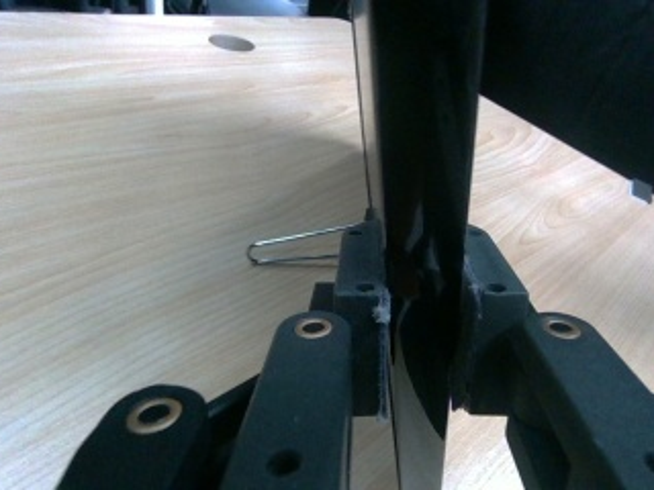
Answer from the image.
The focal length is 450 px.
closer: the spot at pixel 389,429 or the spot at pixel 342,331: The spot at pixel 342,331
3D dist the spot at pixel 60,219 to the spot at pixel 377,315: 23.7cm
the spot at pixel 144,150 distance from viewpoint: 32.1cm
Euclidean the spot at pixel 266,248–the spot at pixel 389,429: 12.6cm
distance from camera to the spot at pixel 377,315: 7.8cm
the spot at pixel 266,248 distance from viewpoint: 26.9cm
